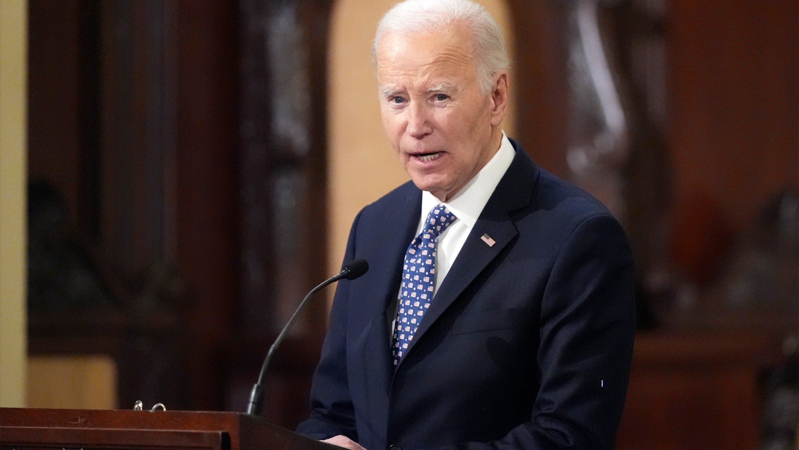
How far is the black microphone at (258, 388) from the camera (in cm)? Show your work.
Opposite edges: (360, 259), (246, 412)
Real span parallel to the image plane: about 23.9 cm
Span in the image = sqrt((360 - 246)^2 + (412 - 259)^2) = 191 px
Focal length: about 9020 px
Distance = focal length * real span / span in the image = 9020 * 23.9 / 191 = 1128.7 cm
